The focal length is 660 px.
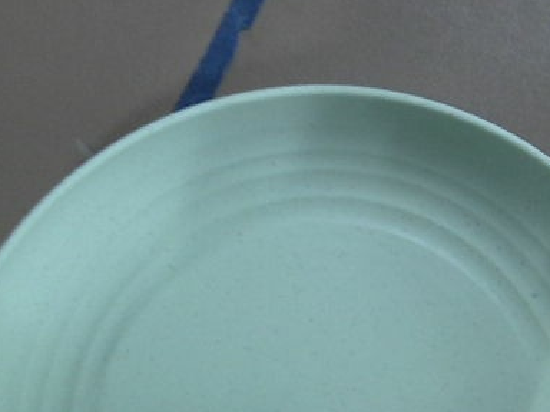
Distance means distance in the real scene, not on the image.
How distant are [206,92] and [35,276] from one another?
0.081 meters

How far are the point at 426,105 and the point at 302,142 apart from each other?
0.040 meters

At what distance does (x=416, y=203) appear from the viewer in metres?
0.212

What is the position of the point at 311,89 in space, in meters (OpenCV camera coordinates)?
(0.011, -0.034, 0.193)

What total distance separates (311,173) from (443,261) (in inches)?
2.04

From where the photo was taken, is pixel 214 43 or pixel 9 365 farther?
pixel 214 43

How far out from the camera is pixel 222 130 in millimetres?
202

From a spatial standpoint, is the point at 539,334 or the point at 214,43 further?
the point at 214,43

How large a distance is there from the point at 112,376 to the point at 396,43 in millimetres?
145

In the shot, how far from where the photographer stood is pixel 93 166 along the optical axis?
0.653 ft

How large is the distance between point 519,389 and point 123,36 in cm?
17.7

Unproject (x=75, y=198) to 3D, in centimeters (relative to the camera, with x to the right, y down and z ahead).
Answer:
(-5.9, -0.2, 20.2)

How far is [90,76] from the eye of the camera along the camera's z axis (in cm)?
23.3

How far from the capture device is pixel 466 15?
0.221m

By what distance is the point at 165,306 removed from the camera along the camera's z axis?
0.219 metres

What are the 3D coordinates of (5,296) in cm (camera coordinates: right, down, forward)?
(-7.9, 2.7, 20.3)

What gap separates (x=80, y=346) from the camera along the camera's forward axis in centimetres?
21.7

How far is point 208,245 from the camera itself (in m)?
0.219

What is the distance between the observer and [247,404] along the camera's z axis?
216mm

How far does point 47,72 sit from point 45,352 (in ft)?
0.307
